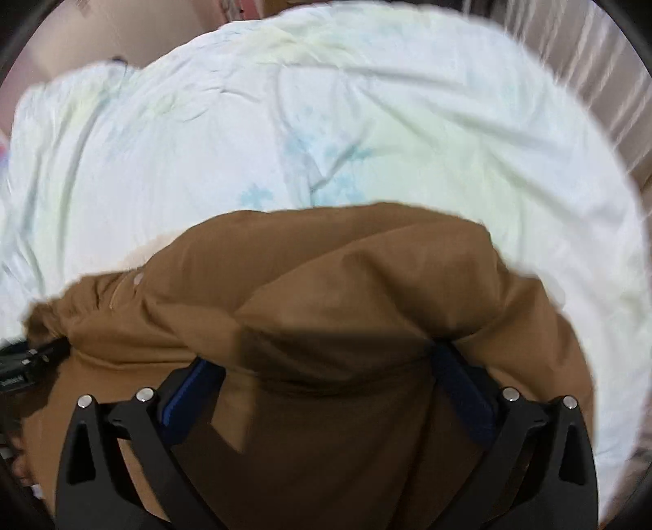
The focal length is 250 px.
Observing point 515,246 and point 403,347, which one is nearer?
point 403,347

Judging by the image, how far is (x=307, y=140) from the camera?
205 mm

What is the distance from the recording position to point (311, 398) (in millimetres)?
101

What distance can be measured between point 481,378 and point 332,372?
0.059 meters

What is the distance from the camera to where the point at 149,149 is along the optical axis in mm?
267

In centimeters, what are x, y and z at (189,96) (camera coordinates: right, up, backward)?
(-20.3, 25.5, -26.5)

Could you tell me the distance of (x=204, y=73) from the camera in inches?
10.59

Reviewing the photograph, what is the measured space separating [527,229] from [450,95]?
15.2 cm

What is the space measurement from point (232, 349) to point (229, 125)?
259mm

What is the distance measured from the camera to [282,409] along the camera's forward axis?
0.324ft

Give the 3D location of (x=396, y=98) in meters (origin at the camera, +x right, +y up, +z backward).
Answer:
(0.066, 0.160, -0.192)

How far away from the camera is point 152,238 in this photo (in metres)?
0.227

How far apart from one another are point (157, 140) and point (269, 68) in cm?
18.7

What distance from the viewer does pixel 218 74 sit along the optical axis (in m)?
0.257

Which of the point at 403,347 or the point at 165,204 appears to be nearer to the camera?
the point at 403,347

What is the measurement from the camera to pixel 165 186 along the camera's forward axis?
24.1 centimetres

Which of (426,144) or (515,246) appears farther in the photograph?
(426,144)
